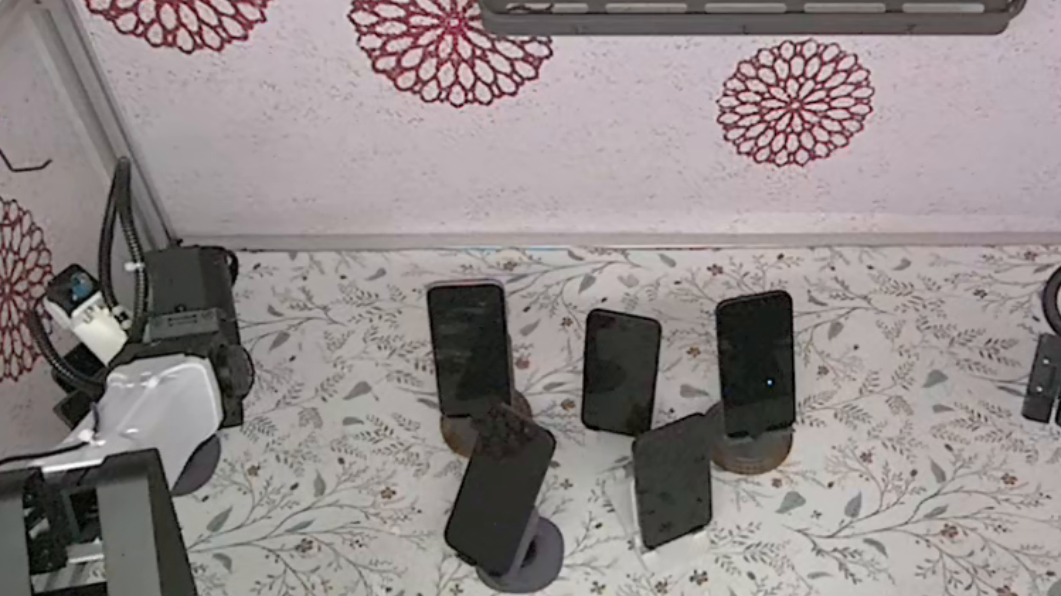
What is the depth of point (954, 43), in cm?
108.0
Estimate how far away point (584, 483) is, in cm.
103.5
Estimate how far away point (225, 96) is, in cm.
112.3
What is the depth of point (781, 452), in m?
1.056
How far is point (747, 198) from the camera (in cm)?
125.1
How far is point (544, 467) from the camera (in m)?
0.897
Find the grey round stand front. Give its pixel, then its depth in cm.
(540, 554), 98.4 cm
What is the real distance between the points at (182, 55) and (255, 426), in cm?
38.9
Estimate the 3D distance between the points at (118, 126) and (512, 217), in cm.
43.8
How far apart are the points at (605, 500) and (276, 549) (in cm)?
31.2
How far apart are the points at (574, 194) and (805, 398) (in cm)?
36.7
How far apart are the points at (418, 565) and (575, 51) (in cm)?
54.3
